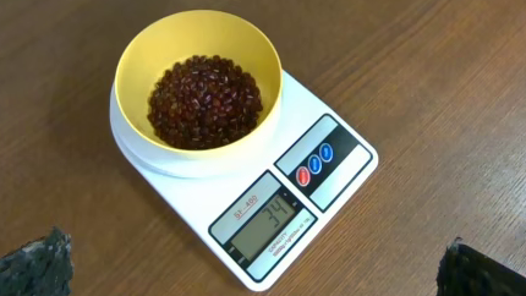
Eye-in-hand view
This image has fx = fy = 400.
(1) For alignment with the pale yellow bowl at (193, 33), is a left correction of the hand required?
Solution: yes
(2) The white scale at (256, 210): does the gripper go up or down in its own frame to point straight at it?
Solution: down
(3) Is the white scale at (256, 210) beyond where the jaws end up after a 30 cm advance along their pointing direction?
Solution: no
